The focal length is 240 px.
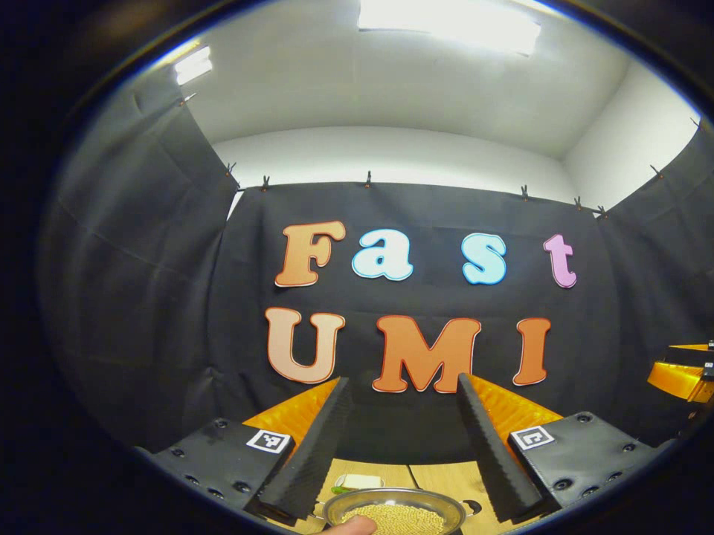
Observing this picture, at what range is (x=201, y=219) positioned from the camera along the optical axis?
0.807 meters

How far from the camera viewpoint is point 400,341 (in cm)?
67.9

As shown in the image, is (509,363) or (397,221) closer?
(509,363)

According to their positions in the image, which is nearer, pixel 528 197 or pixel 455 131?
pixel 528 197

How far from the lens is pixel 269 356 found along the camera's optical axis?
741 mm

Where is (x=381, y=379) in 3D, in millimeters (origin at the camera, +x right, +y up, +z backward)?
(62, -393, -652)

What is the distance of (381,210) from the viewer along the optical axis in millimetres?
930

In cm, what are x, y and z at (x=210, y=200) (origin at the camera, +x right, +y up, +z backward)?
(-67.0, 32.8, -86.2)

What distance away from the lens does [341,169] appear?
1762 mm

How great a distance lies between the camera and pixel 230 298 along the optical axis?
0.828m

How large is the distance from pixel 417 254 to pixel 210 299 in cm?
82.7

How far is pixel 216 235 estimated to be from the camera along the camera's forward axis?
92.9 centimetres

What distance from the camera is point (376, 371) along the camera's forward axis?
66.6 centimetres

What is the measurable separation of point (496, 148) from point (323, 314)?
7.341 ft

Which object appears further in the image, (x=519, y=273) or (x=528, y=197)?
(x=528, y=197)

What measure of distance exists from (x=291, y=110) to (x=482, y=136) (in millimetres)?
1897

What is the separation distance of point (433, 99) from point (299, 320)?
210.3 centimetres

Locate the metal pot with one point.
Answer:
[396, 511]
